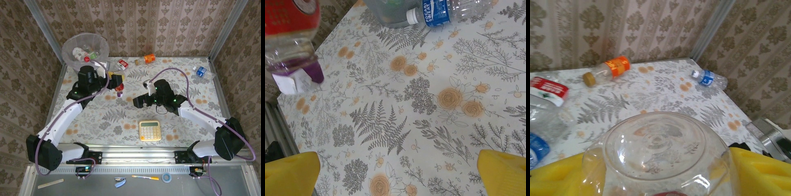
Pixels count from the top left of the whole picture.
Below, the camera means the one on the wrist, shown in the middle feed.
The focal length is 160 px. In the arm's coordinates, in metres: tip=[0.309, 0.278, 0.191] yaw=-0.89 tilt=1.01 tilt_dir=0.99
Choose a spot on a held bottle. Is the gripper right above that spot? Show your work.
Held bottle: at (291, 36)
Where the gripper would land: (450, 173)
Offset right in the image ≈ -0.039 m
Offset up in the image ≈ 0.061 m
Image right, in the arm's axes = (cos(yaw), sin(yaw)) = (cos(-0.89), sin(-0.89)) = (0.629, -0.777)
Image up, in the arm's axes = (-sin(yaw), cos(yaw)) = (0.777, 0.629)
Move = offset right * image right + offset up * image up = -0.039 * (0.629, -0.777) + 0.061 * (0.777, 0.629) = (0.023, 0.069) m
Goal = tip + move = (0.309, 0.278) + (0.023, 0.069) = (0.332, 0.347) m
Length of the move = sqrt(0.023^2 + 0.069^2) = 0.073 m
Lined up (within 0.02 m)? 0.073 >= 0.02, so no
